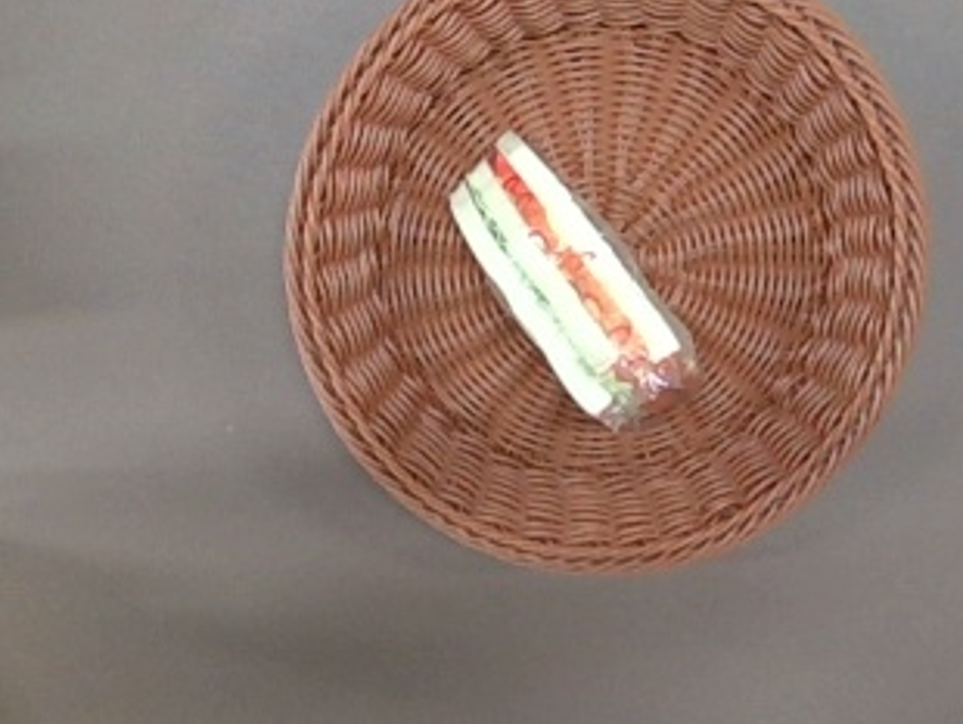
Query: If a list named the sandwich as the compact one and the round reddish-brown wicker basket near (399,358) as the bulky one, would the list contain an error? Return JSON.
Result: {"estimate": "no"}
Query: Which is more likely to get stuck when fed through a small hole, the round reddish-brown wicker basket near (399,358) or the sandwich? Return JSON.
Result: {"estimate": "the round reddish-brown wicker basket"}
